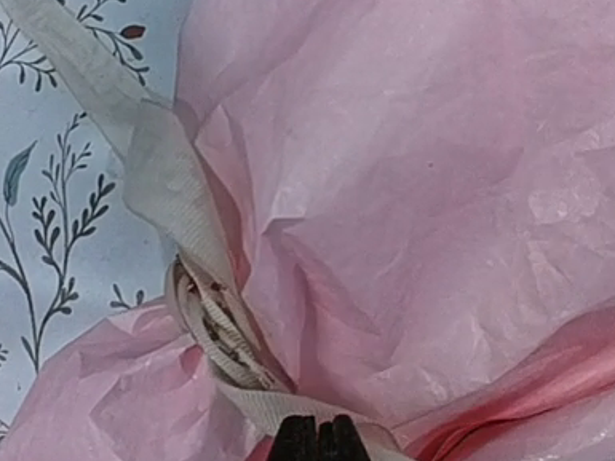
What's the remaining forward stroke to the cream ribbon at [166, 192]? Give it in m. 0.036 metres
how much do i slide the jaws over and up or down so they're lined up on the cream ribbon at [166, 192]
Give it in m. left: 0.031 metres / up: 0.033 metres
